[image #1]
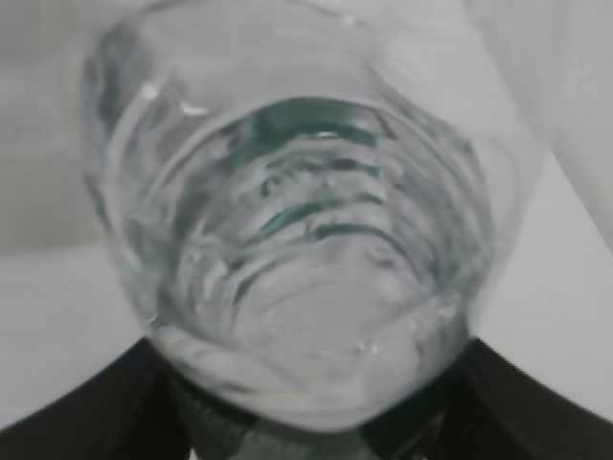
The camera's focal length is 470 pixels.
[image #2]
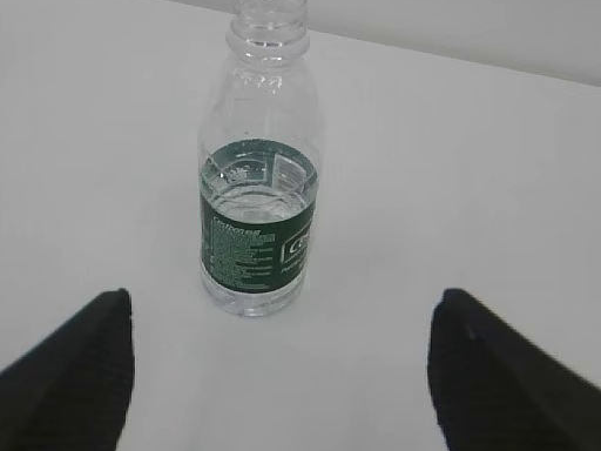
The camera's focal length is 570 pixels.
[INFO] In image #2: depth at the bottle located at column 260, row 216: 26.4 cm
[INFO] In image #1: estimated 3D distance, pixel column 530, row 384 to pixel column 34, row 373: 17.6 cm
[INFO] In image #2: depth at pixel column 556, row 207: 41.3 cm
